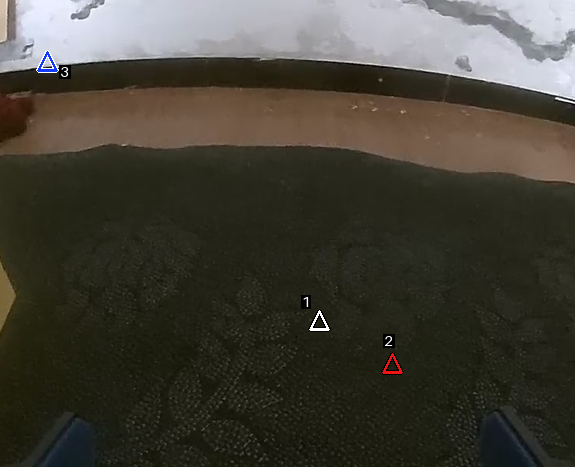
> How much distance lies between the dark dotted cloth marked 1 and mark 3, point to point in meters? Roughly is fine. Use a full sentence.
The straight-line distance between the dark dotted cloth marked 1 and mark 3 is 1.6 metres.
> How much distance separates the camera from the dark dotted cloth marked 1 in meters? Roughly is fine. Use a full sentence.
The dark dotted cloth marked 1 appears at a camera distance of 0.3 metres.
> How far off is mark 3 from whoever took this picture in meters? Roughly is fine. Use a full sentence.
The picture puts mark 3 at a depth of 1.4 metres.
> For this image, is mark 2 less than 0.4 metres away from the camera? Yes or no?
Yes.
